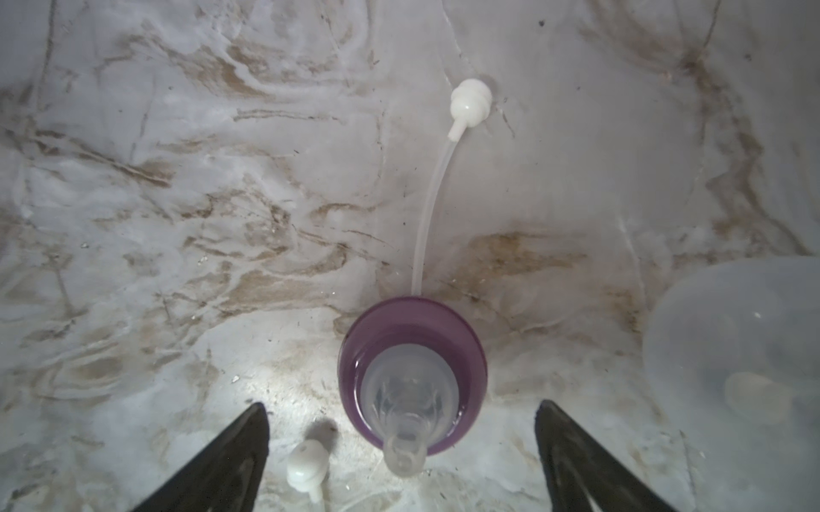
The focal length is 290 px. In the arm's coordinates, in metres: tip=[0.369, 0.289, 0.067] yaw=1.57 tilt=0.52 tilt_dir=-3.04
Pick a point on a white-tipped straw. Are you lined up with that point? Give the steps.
White-tipped straw: pixel (470, 105)
Where the gripper would land: (408, 398)
Error right in the picture ≈ 0.028 m
Error up in the picture ≈ 0.116 m
Picture right, in the arm's axes = (cos(yaw), sin(yaw)) = (cos(1.57), sin(1.57)) = (0.001, 1.000)
Picture up, in the arm's axes = (-sin(yaw), cos(yaw)) = (-1.000, 0.001)
Move = error right × picture right + error up × picture up = 0.028 × (0.001, 1.000) + 0.116 × (-1.000, 0.001) = (-0.116, 0.028) m
New position = tip + move = (0.369, 0.289) + (-0.116, 0.028) = (0.253, 0.317) m
Length of the move = √((-0.116)² + 0.028²) = 0.119 m
Lined up (within 0.02 m)? 0.119 ≥ 0.02, so no
